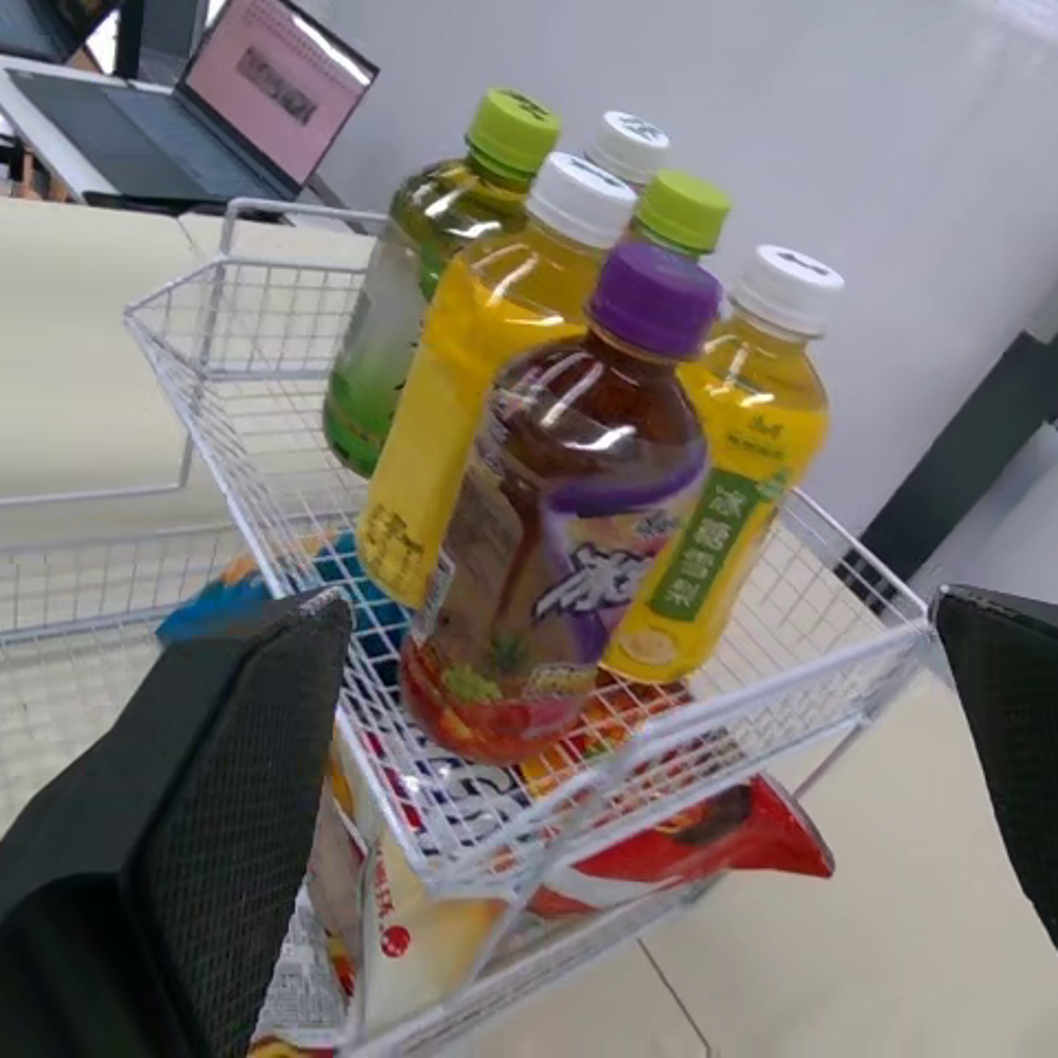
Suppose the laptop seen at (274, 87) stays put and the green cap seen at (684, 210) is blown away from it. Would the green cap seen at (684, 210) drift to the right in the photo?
yes
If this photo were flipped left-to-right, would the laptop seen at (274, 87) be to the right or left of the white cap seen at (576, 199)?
right
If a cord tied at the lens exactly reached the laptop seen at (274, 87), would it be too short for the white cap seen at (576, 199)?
no
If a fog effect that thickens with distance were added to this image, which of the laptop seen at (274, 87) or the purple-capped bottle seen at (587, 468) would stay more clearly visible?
the purple-capped bottle
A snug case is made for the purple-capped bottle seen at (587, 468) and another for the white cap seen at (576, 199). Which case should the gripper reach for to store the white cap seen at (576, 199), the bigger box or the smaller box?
the smaller box
